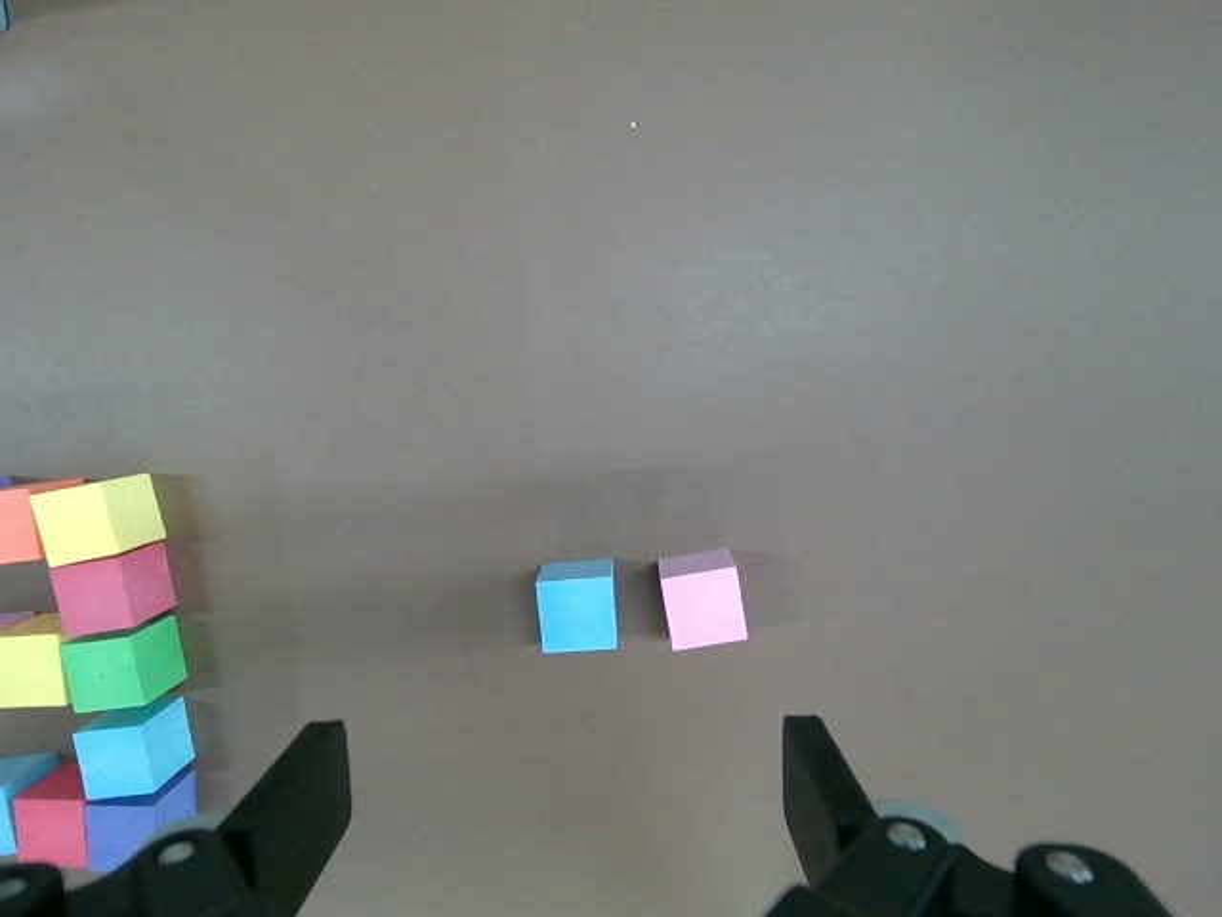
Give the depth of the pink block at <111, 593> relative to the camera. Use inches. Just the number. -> 23.4
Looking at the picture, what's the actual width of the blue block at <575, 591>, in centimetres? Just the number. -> 5.9
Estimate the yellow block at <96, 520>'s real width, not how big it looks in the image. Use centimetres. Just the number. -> 6.0
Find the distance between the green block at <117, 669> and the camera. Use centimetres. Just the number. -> 60.3
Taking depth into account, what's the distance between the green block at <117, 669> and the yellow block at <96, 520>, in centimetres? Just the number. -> 12.6
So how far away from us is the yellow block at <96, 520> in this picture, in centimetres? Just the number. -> 58.6
